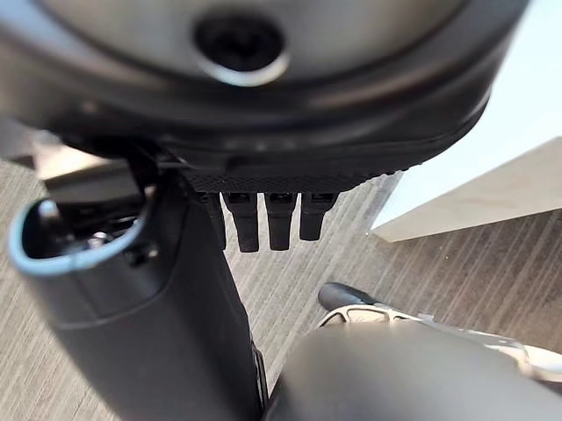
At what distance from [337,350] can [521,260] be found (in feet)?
2.206

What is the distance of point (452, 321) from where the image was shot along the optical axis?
22.92 inches

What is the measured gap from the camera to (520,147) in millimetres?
196

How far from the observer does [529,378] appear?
119 mm

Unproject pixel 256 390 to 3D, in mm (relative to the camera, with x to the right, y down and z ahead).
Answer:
(-7, 49, 77)

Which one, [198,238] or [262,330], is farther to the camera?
[262,330]

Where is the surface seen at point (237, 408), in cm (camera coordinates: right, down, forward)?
(-1.0, 4.5, 6.4)

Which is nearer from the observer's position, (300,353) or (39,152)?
(39,152)

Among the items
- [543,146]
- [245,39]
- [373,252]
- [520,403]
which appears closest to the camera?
[245,39]

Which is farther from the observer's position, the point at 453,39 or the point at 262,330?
the point at 262,330

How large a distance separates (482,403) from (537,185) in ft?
0.641

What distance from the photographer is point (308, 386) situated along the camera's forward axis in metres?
0.082

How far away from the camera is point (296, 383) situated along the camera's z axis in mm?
85

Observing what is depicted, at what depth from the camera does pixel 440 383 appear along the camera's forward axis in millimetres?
84

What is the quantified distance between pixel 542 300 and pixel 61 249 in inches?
31.31

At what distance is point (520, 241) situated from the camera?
1.846 feet

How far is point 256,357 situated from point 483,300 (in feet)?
2.208

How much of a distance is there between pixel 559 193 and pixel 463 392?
0.646 feet

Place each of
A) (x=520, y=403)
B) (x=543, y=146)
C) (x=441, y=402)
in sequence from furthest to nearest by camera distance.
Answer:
(x=543, y=146) → (x=520, y=403) → (x=441, y=402)

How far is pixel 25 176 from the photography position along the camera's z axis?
721 mm

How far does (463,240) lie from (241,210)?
61.8 cm

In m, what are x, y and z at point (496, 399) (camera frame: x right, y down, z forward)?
(0.081, 0.067, 0.098)

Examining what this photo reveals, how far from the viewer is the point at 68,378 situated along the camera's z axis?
2.229 feet
